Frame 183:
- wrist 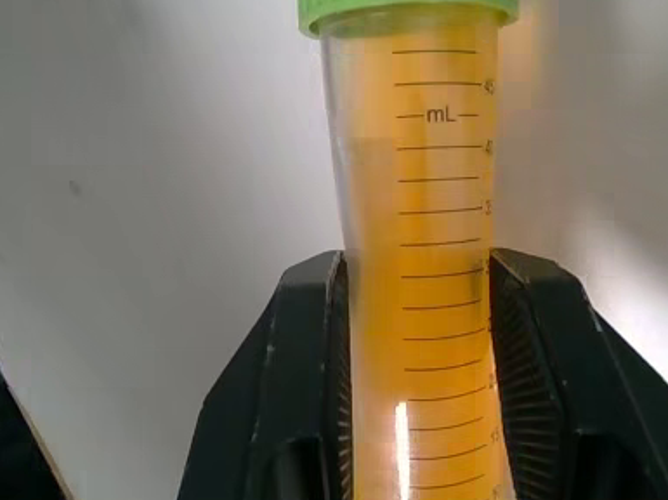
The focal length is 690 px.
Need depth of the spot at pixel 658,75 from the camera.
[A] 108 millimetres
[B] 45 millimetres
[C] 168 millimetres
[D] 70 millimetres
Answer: [A] 108 millimetres
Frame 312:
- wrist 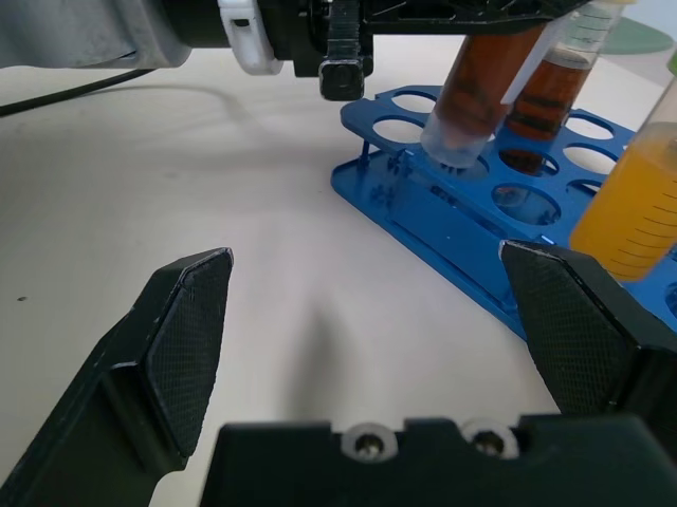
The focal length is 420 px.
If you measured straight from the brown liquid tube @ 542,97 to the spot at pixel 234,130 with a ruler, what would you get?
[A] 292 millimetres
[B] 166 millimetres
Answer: [B] 166 millimetres
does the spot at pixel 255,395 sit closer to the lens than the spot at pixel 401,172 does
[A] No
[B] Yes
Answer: [B] Yes
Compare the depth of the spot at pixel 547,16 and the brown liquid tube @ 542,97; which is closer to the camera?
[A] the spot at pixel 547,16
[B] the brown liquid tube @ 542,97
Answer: [A] the spot at pixel 547,16
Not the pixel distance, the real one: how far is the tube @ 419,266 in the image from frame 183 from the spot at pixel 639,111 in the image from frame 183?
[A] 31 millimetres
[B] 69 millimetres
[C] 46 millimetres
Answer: [C] 46 millimetres
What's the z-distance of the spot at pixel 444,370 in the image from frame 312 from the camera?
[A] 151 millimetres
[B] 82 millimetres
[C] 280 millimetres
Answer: [A] 151 millimetres
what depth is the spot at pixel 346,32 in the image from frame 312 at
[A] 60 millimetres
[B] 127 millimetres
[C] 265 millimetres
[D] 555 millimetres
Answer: [B] 127 millimetres
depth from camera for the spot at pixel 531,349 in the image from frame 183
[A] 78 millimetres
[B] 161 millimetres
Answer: [A] 78 millimetres
